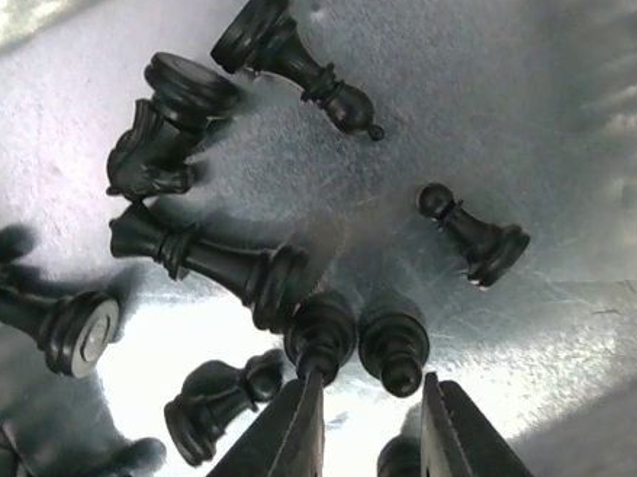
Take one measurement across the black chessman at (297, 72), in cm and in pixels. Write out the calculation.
True size ≈ 3.2 cm
Endpoints: (239, 14), (358, 133)
Apparent size = √((358 − 239)² + (133 − 14)²) = 168 px
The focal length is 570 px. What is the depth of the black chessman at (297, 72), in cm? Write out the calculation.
Distance = focal length × true size / apparent size = 570 × 3.2 / 168 = 10.9 cm
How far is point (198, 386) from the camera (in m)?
0.127
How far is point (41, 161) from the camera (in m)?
0.119
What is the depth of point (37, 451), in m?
0.126
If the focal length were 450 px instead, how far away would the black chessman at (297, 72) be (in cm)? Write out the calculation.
Distance = focal length × true size / apparent size = 450 × 3.2 / 168 = 8.6 cm
